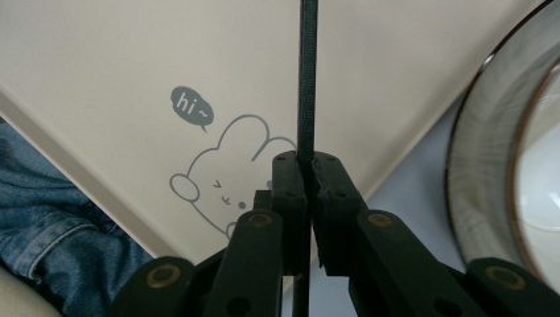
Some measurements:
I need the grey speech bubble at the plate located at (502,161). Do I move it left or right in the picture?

right

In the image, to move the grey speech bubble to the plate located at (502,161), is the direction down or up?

down

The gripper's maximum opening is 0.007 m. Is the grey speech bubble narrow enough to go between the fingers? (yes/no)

no

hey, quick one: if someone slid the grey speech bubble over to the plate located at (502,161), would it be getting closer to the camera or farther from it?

closer

